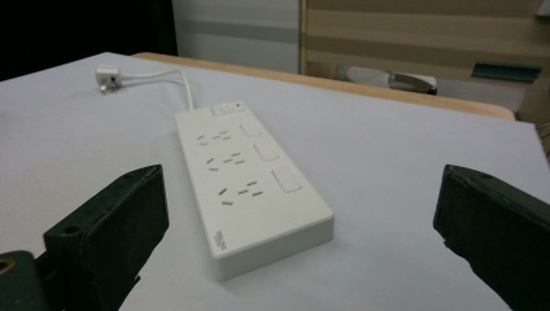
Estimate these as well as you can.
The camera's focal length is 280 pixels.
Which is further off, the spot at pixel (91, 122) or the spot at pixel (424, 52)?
The spot at pixel (424, 52)

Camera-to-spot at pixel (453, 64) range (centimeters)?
119.7 cm

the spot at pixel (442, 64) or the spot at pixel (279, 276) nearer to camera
The spot at pixel (279, 276)

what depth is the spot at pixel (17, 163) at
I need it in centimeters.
29.4 cm

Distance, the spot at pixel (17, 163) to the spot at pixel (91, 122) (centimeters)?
9.5 cm

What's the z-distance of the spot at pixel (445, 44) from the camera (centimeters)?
118.0 cm

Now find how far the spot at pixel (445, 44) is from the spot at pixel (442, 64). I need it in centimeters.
8.0 cm

